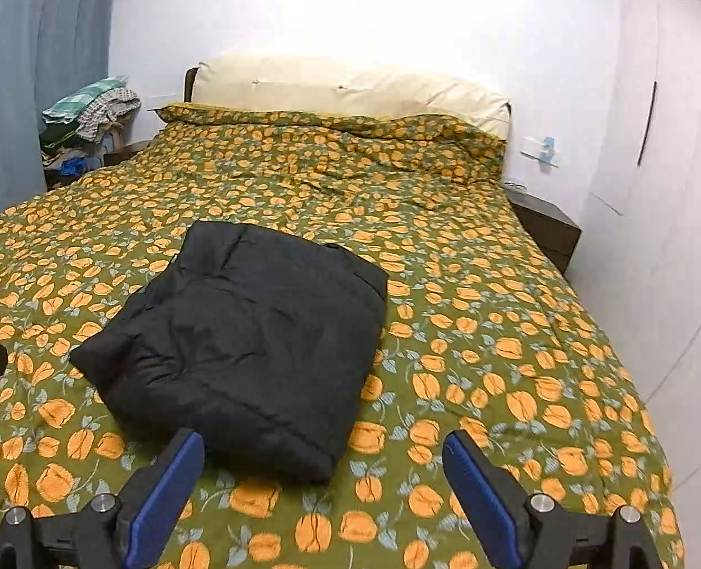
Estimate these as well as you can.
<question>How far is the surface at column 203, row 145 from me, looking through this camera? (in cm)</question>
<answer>133.8</answer>
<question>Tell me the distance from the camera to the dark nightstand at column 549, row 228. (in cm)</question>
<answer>140.4</answer>
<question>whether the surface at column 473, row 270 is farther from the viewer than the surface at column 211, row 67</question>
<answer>Nope.</answer>
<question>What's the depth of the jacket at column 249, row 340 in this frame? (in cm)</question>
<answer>29.0</answer>
